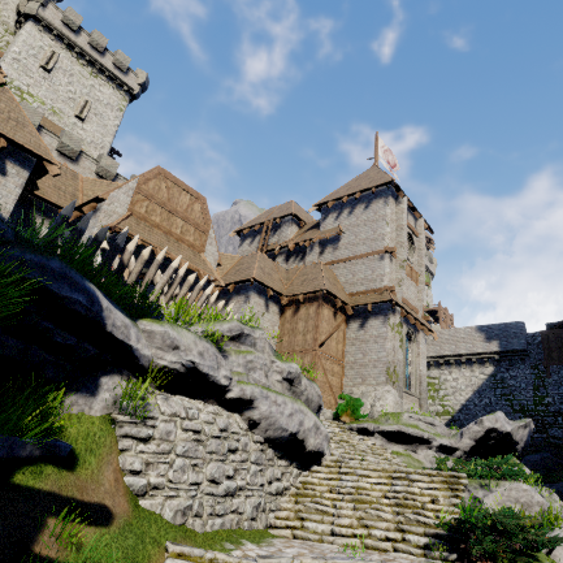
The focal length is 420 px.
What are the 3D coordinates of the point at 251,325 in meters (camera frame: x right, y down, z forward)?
(-0.86, 1.37, 13.19)

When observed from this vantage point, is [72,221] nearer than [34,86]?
Yes

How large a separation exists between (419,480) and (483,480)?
1.93 meters

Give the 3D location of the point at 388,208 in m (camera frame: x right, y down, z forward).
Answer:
(7.57, -5.11, 28.35)

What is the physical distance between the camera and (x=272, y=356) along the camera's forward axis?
1370 centimetres

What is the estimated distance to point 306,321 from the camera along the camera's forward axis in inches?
981

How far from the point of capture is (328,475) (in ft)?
44.3

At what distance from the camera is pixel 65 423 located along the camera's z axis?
7847 millimetres

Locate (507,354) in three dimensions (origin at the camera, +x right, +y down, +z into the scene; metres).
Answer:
(19.67, 6.32, 34.23)

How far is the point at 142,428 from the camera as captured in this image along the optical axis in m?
8.81

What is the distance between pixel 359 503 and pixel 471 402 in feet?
90.4

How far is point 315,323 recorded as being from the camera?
79.9 ft

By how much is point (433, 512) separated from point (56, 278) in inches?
429

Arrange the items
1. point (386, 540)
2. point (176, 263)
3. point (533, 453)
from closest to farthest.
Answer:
point (386, 540) < point (176, 263) < point (533, 453)

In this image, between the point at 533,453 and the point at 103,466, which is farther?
the point at 533,453

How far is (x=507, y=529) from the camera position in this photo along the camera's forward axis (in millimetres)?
9521

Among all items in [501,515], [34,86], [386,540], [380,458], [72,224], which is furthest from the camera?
[34,86]

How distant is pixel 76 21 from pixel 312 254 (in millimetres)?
32381

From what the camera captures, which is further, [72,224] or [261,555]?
[72,224]

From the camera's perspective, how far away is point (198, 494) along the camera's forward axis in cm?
948

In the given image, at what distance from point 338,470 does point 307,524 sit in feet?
8.85

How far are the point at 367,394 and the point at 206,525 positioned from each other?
50.6ft

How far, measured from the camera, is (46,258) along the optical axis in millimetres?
6960
